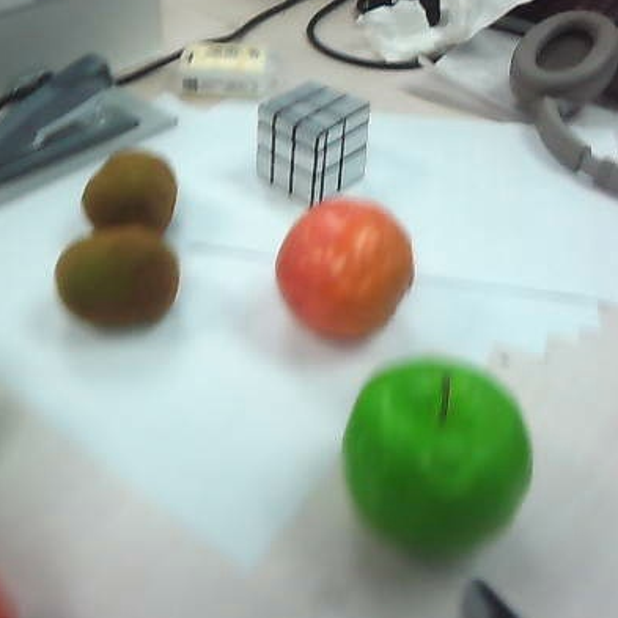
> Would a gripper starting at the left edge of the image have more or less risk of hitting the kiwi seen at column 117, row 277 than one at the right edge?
More
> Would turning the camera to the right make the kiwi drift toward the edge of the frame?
Yes
